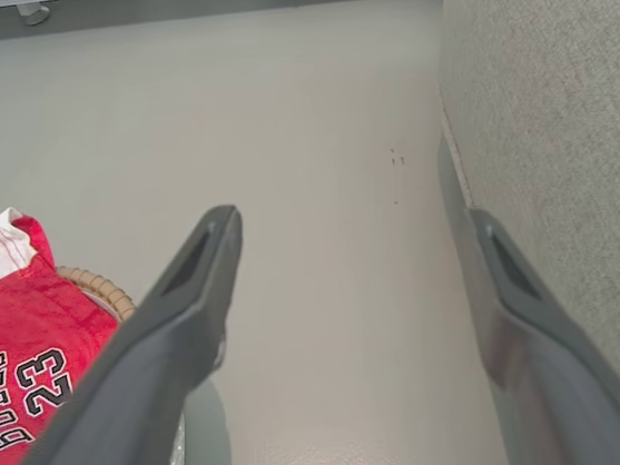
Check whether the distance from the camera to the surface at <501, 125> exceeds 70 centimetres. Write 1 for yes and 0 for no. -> 0
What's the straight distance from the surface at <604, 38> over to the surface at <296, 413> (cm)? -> The distance is about 33.4 centimetres.
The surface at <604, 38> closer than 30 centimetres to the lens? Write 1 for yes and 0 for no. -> 1
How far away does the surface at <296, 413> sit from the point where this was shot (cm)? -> That's 42.5 centimetres.
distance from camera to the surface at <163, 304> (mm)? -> I'd say 86 millimetres.
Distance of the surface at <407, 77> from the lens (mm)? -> It's 588 millimetres away.
